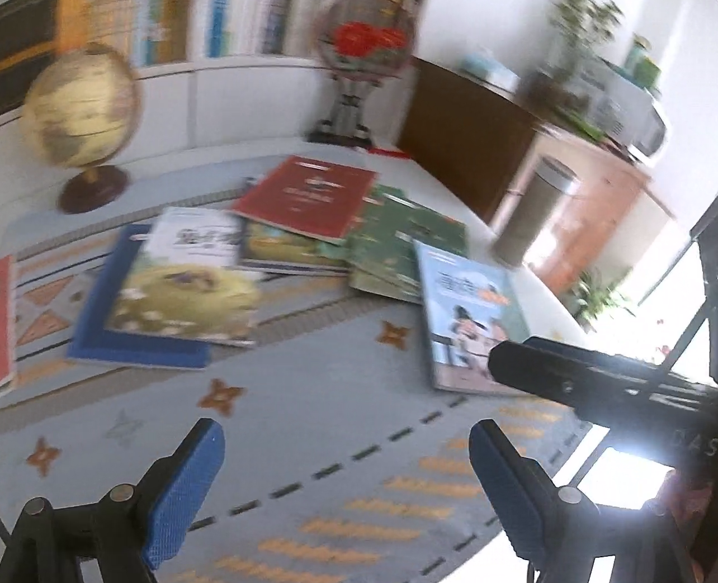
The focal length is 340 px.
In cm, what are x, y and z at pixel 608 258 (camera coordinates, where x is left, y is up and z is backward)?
(-134.4, 21.7, -149.4)

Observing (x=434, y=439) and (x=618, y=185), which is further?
(x=618, y=185)

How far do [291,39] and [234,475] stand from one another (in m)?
0.779

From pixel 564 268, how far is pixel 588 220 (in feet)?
1.004

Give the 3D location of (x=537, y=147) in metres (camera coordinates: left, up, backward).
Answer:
(-0.345, 0.287, -0.562)

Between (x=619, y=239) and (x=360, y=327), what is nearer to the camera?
(x=360, y=327)

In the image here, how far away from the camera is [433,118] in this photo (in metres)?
0.735

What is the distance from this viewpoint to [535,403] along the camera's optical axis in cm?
36.8

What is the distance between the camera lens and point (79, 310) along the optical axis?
30.4cm

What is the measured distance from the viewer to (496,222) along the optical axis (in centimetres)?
69.1

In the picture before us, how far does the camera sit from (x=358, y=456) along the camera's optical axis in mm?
283

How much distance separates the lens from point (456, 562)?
225 millimetres

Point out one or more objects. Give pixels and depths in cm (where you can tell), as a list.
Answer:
- red book (311,197): 51.2 cm
- light-blue cartoon book (471,314): 42.5 cm
- cylindrical bin (538,208): 47.9 cm
- blue book (96,336): 28.5 cm
- globe (79,107)
- white bookshelf (259,62): 55.7 cm

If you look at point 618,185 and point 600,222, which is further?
point 600,222

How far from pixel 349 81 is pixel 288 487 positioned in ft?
2.402

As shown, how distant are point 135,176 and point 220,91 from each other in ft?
0.766

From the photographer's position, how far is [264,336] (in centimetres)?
34.7

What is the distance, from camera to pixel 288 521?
227mm
